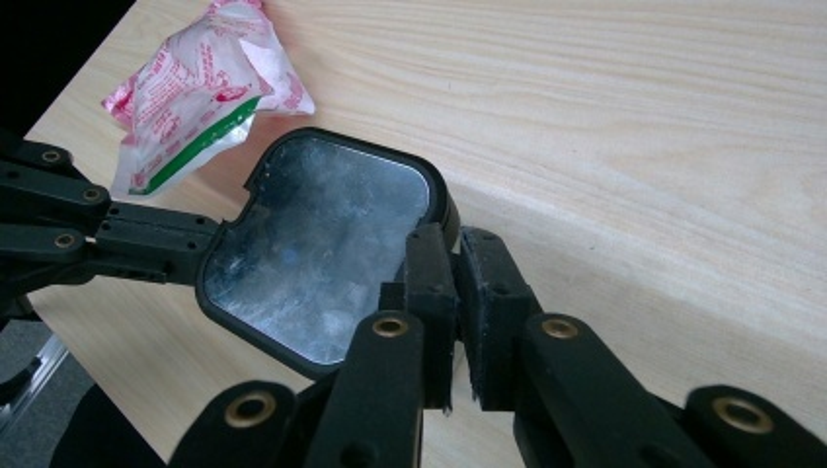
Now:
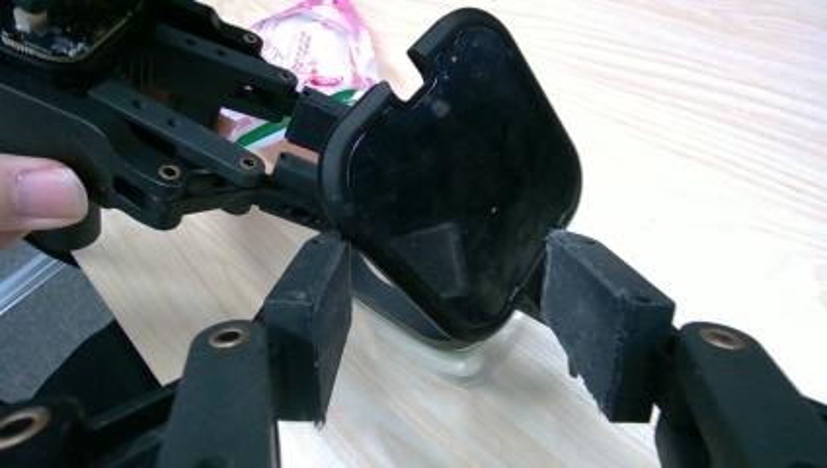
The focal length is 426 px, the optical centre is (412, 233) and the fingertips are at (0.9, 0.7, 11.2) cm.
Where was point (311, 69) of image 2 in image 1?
[221, 81]
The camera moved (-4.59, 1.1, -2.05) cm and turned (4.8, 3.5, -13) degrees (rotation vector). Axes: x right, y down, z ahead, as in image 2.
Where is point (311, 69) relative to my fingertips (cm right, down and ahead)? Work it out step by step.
In image 1: (221, 81)
Lens distortion: small
Corrected for the turn = (221, 81) rotated by (-4.8, -3.5, 13) degrees = (231, 75)
Disparity in x = 231 - 311 = -80 px
Pixels from centre = 231 - 412 = -181 px
Depth = (focal length * move right - pixels from centre * move ahead) / disparity = (426 * (-4.59) - (-181) * (-2.05)) / (-80) = (-1955.34 - 371.05) / (-80) = -2326.39 / (-80) = 29.1 cm
Right of the camera = (x - centre x) * depth / focal length = (311 - 412) * 29.1 / 426 = -6.9 cm
Down from the camera = (y - centre y) * depth / focal length = (69 - 233) * 29.1 / 426 = -11.2 cm
From the fingertips = (right, down, depth) - fingertips = (-6.9, -11.2, 29.1) - (0.9, 0.7, 11.2) = (-7.8, -11.9, 17.9) cm
Between the fingers? no
